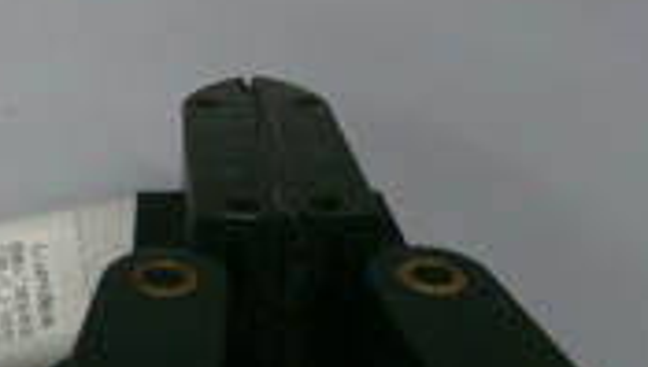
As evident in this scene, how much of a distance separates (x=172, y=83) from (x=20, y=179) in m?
0.030

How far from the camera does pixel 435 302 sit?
72 mm

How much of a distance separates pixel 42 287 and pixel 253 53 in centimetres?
6.0

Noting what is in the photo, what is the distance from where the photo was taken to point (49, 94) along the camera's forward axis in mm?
129

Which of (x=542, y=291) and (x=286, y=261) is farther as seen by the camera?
(x=542, y=291)

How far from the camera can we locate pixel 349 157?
0.287 feet

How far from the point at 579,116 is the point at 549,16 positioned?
2.1 cm

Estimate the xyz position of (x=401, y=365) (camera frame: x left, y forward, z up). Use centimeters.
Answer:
(-0.6, 6.8, -1.4)

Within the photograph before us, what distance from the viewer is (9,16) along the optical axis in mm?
133

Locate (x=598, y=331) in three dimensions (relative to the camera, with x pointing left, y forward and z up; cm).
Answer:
(-4.0, 13.3, -2.2)

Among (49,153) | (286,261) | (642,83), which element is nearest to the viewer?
(286,261)

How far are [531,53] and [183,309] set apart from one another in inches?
4.05

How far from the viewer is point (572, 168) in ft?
0.470

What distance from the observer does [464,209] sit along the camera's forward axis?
0.136m

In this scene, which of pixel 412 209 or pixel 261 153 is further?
pixel 412 209

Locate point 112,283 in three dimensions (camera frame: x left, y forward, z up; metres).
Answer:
(0.018, 0.069, -0.009)

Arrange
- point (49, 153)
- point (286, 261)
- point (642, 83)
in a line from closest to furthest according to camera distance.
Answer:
point (286, 261), point (49, 153), point (642, 83)

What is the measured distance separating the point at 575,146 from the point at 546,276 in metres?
0.024

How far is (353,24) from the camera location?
0.480 ft

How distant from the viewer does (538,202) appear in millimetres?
139

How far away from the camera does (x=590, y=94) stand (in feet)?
0.493

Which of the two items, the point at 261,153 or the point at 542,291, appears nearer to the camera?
the point at 261,153
